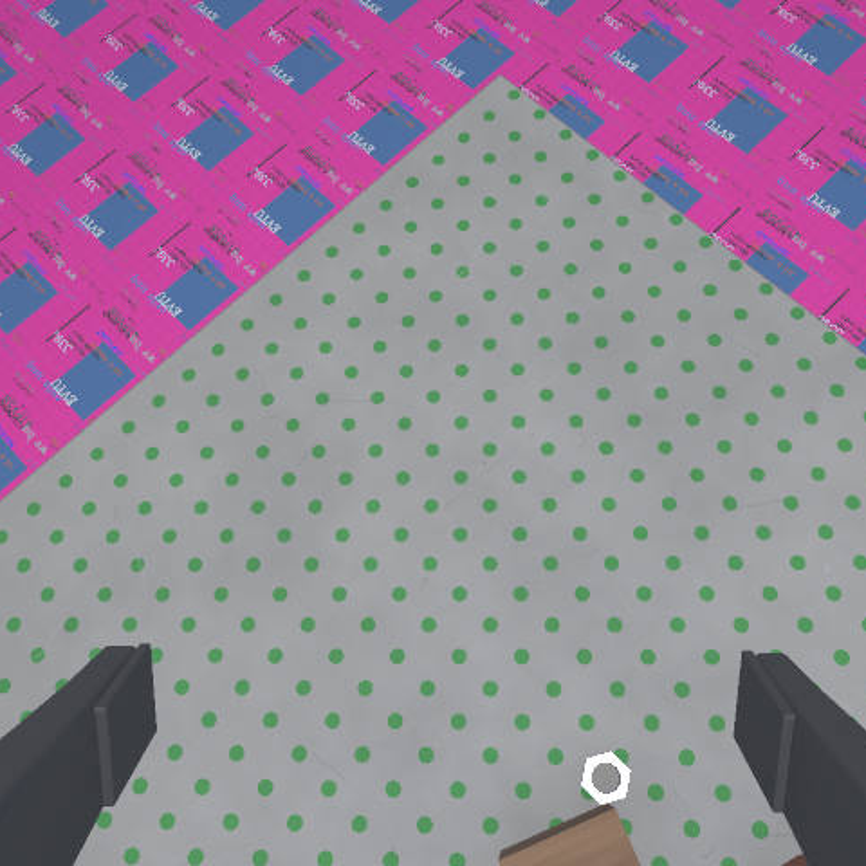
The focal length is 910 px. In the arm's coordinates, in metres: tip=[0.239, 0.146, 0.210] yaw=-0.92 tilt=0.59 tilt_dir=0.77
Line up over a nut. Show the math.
Nut: pixel (617, 789)
Going straight down, the gripper lands at: (494, 731)
Gap right in the image ≈ 0.054 m
Gap up in the image ≈ -0.023 m
Image right, in the arm's axes = (cos(yaw), sin(yaw)) = (cos(-0.92), sin(-0.92)) = (0.606, -0.796)
Image up, in the arm's axes = (-sin(yaw), cos(yaw)) = (0.796, 0.606)
Move = gap right × image right + gap up × image up = 0.054 × (0.606, -0.796) + (-0.023) × (0.796, 0.606) = (0.014, -0.057) m
Target = tip + move = (0.239, 0.146) + (0.014, -0.057) = (0.253, 0.089) m
Length of the move = √(0.014² + (-0.057)²) = 0.059 m
Lined up already (within 0.02 m)? 0.059 ≥ 0.02, so no
